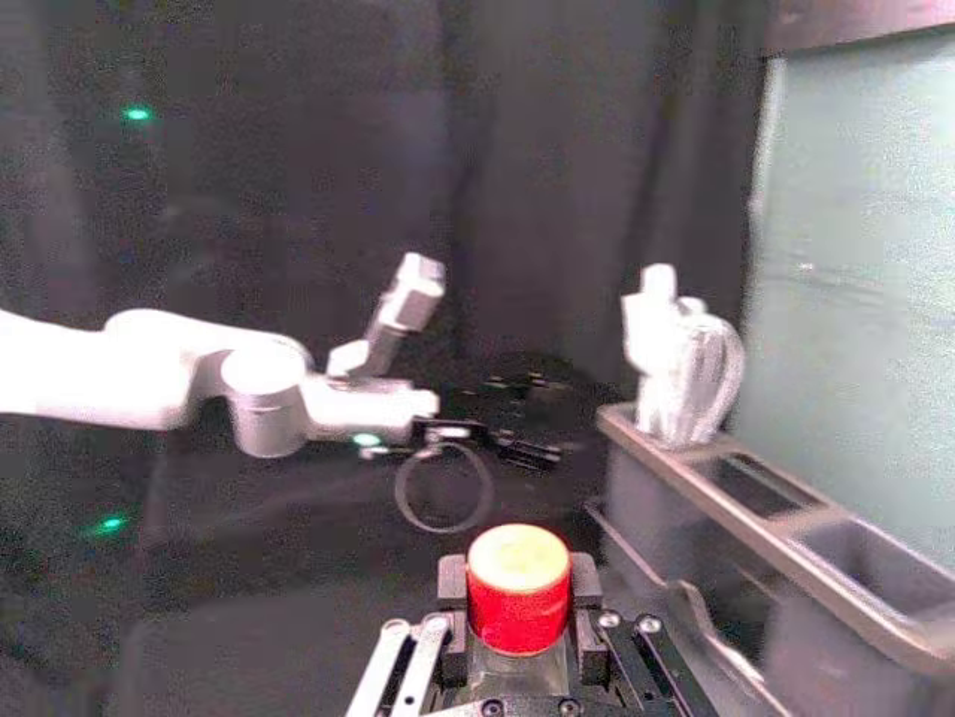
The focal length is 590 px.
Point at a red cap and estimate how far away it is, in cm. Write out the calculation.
Location: (518, 563)
Opposite edges: (518, 525), (518, 655)
Size in the image = 655 − 525 = 130 px
Actual size ≈ 3.3 cm
Distance = focal length × actual size ÷ size in the image = 590 × 3.3 ÷ 130 = 15.0 cm
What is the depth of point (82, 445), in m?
0.87
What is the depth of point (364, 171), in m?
0.81
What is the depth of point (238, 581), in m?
0.47
